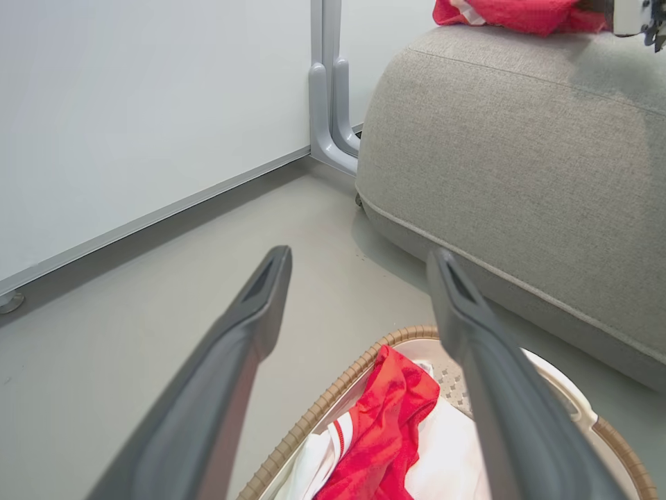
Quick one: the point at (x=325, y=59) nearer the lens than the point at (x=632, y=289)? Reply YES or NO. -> NO
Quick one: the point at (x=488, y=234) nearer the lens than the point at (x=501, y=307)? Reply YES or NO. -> YES
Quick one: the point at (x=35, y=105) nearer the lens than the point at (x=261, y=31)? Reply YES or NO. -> YES
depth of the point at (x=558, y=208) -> about 31.0cm
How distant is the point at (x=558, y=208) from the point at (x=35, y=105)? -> about 52.8cm
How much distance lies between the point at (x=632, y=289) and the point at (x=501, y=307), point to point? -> about 16.6cm
